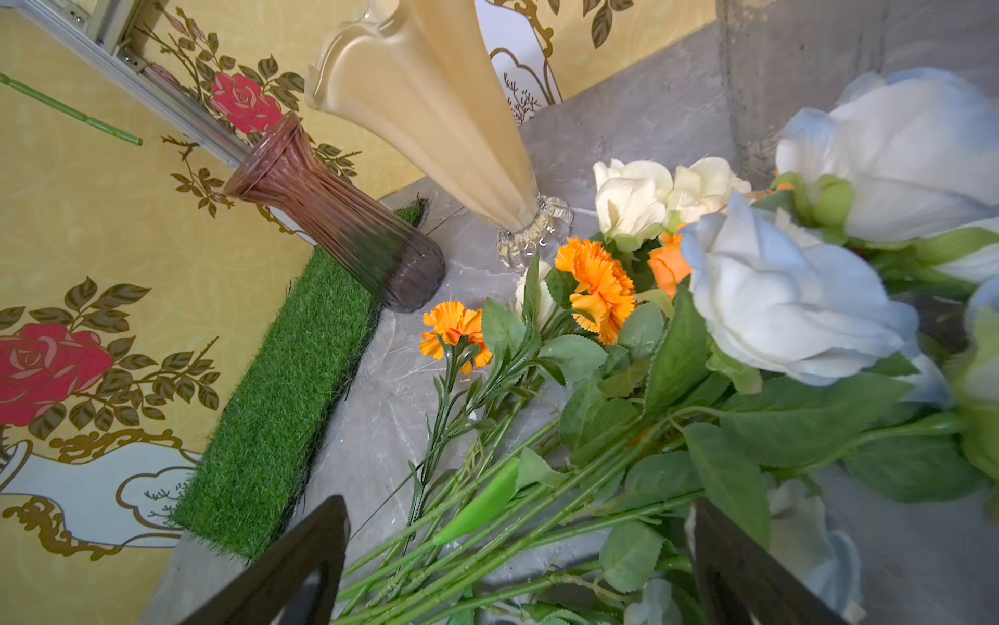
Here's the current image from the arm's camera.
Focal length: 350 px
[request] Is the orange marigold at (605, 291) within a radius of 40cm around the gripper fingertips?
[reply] Yes.
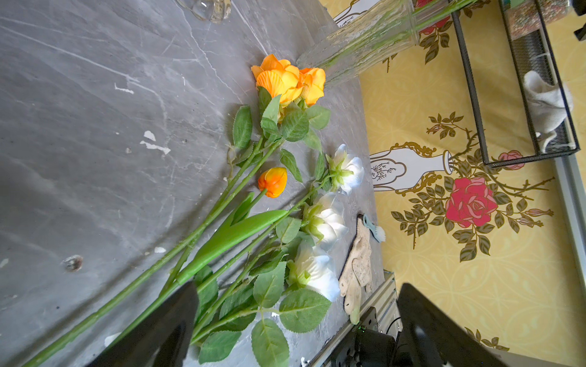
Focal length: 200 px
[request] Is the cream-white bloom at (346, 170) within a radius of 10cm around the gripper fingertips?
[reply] No.
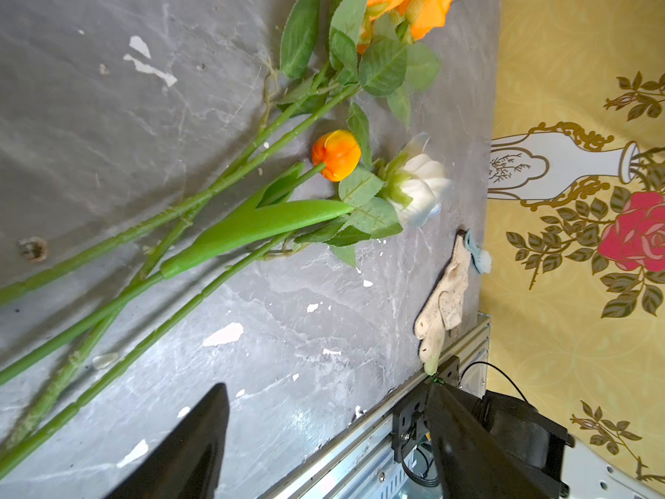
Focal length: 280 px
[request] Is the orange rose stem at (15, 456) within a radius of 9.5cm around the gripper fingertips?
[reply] No.
